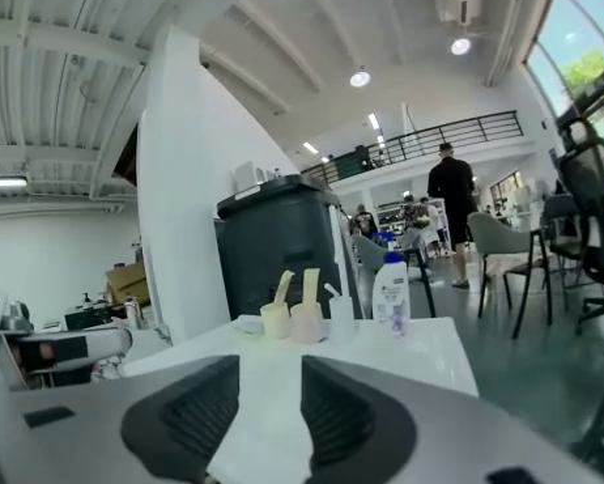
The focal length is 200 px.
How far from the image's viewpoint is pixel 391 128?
5.21 metres

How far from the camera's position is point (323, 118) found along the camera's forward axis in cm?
553.0

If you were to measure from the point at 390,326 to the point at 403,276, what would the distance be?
0.11m

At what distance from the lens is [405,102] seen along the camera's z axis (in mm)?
4659

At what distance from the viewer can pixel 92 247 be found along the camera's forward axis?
2301 mm

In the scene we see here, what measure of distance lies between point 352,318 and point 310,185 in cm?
52.7

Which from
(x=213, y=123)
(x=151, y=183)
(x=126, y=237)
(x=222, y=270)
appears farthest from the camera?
(x=126, y=237)

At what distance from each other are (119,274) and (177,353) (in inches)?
66.67

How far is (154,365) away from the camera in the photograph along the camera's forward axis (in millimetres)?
370

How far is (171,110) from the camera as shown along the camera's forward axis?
2.386ft

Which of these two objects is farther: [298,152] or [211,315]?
[298,152]

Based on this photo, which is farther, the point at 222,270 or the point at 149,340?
the point at 222,270

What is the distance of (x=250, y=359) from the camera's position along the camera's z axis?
0.42 meters

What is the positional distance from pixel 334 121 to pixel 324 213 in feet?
19.26

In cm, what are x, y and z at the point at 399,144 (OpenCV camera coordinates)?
(281.2, -275.8, 521.1)

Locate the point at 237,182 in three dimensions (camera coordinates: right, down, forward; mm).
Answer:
(-741, -708, 2187)

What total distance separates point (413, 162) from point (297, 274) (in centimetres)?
567.1

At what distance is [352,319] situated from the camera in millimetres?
458

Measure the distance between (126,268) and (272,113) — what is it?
6.27 meters

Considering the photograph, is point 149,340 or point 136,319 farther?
point 136,319

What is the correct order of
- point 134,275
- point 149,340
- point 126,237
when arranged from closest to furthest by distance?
point 149,340, point 134,275, point 126,237

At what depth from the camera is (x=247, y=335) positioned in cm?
56.6

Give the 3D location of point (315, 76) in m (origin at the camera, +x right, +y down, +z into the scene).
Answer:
(0.552, -4.823, 4.940)
